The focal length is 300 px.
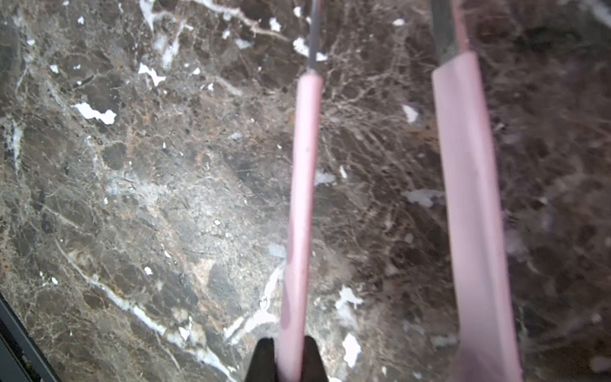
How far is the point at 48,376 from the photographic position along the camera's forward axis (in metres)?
0.184

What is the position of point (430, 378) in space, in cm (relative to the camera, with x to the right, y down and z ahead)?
(5.8, 8.3, 14.7)

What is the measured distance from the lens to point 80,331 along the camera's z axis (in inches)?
7.01

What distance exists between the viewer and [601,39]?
0.433ft

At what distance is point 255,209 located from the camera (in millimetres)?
157

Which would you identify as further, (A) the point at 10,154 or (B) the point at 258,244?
(A) the point at 10,154

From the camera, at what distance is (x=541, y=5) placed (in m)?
0.134

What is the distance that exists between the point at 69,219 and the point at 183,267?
8.5cm

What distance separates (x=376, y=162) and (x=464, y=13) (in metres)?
0.073

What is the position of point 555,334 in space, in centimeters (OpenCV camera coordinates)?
(10.7, 5.8, 13.9)

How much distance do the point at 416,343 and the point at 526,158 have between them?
0.093 metres

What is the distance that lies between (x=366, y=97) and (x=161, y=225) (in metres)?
0.131

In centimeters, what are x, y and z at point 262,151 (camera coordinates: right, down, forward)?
(-2.4, -2.0, 15.5)

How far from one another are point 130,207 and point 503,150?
0.646 feet

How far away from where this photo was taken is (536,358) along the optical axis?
0.460 ft

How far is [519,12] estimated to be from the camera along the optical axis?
0.446 ft

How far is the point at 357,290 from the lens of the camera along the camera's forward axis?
15.1cm

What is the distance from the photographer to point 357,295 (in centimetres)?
15.1

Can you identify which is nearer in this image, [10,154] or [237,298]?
[237,298]

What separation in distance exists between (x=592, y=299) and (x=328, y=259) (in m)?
0.111

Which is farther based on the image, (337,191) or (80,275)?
(80,275)
